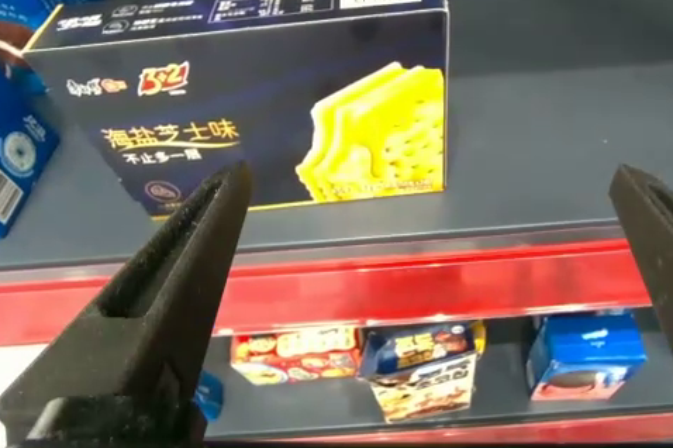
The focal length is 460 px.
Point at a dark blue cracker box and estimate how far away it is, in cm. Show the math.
Position in the image: (256, 100)
Edges: (69, 115), (445, 79)
Apparent size = √((445 − 69)² + (115 − 79)²) = 378 px
Physical size ≈ 15.5 cm
Depth = focal length × physical size ÷ apparent size = 460 × 15.5 ÷ 378 = 18.9 cm
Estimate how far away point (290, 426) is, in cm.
54.8
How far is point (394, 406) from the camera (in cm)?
49.6
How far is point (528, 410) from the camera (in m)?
0.54
